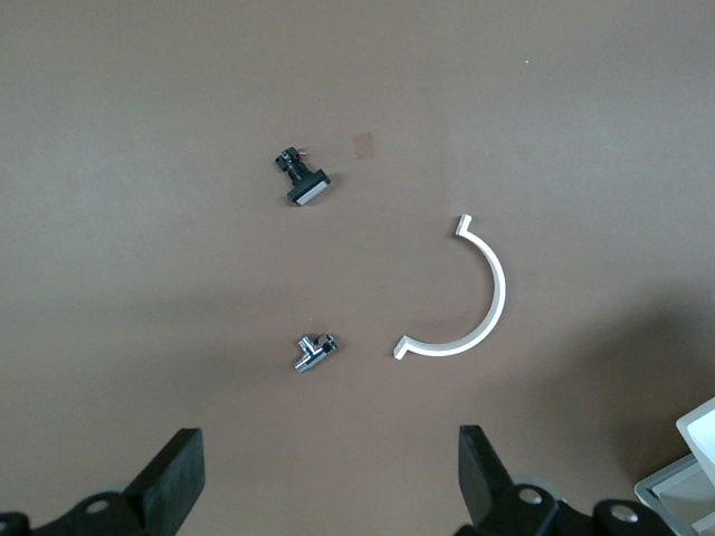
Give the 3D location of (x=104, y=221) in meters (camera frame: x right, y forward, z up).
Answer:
(-0.322, 0.540, 0.064)

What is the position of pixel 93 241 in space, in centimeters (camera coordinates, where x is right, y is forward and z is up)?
(-33.8, 54.3, 3.9)

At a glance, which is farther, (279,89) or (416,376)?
(416,376)

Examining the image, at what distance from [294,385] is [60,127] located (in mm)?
431

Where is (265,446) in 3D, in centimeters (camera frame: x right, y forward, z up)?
(-12.7, 57.3, -23.0)

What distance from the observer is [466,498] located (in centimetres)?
14.4

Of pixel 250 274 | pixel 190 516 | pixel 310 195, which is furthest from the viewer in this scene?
pixel 190 516

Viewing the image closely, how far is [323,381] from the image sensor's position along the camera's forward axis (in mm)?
560

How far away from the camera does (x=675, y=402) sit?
1.821 ft

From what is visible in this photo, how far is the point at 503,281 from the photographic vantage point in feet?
1.726

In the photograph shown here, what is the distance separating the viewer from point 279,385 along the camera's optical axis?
0.562m

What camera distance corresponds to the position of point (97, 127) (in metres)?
0.525

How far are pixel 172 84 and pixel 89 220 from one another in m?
0.199

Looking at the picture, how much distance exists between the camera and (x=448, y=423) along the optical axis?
565mm

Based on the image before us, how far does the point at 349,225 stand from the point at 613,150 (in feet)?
1.090

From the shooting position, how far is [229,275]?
54.5 centimetres

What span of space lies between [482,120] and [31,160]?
0.555 meters

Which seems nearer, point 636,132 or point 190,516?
point 636,132

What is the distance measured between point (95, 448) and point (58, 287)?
0.726ft

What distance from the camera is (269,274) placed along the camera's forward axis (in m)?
0.544

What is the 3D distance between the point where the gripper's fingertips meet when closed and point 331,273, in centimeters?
38.5

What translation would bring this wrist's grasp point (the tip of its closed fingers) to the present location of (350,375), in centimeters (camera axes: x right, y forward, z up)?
(-0.3, 39.5, -7.1)

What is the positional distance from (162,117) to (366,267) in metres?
0.309

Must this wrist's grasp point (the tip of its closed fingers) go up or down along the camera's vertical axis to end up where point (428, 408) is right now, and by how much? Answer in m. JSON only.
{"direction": "down", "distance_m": 0.114}

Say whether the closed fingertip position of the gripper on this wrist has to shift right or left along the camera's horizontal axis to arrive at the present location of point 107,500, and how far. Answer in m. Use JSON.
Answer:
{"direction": "left", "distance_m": 0.052}

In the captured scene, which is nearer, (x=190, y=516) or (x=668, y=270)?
(x=668, y=270)

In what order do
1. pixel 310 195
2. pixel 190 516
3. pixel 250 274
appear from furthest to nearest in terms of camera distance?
pixel 190 516 > pixel 250 274 > pixel 310 195
